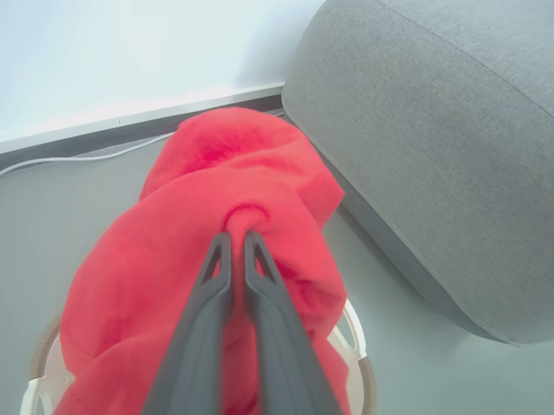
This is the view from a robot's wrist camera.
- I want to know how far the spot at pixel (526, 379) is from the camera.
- 48.7 centimetres from the camera.
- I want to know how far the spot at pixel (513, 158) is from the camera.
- 30.9 centimetres from the camera.
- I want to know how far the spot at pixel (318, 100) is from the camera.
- 49.2 centimetres from the camera.
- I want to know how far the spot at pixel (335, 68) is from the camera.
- 44.8 centimetres from the camera.
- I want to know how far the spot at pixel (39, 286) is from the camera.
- 36.9 centimetres from the camera.
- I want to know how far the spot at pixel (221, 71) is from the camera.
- 59.4 centimetres from the camera.
